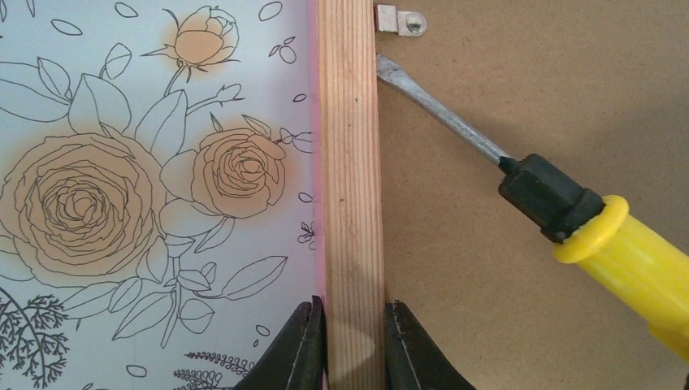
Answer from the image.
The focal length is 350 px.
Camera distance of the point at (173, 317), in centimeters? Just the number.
9.7

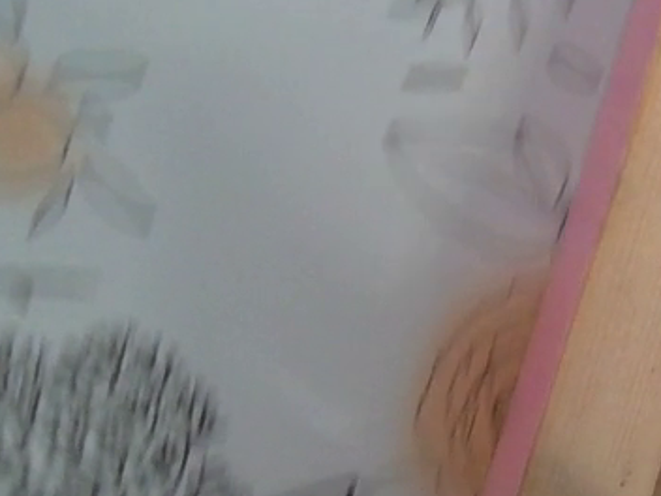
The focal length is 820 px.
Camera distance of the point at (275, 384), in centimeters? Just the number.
10.7

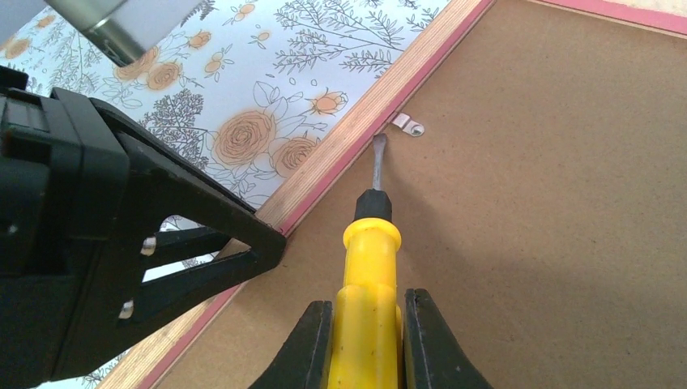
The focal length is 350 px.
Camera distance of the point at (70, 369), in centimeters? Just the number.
8.8

